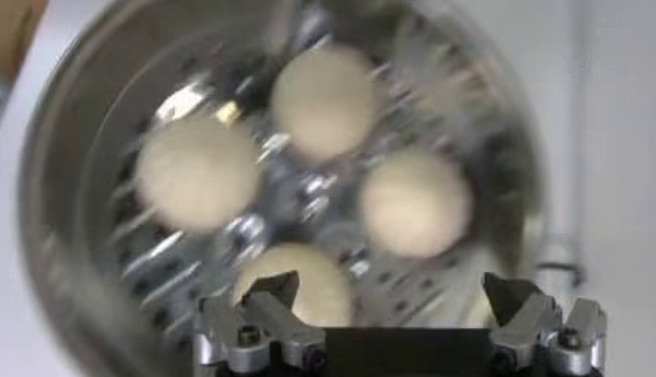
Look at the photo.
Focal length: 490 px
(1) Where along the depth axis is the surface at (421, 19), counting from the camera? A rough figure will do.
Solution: ~33 centimeters.
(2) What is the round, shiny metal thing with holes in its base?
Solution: It looks like a metal steamer or a pot with a steamer tray.
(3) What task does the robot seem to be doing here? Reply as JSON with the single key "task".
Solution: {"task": "handling round pale buns in a metal steamer"}
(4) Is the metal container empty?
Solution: No, there are round pale items inside it.
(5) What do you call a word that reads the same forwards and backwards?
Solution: A palindrome
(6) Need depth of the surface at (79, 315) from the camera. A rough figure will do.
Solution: ~26 centimeters.
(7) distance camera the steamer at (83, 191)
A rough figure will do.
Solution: ~31 centimeters.
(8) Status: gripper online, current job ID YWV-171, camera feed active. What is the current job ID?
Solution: The current job ID is YWV-171.
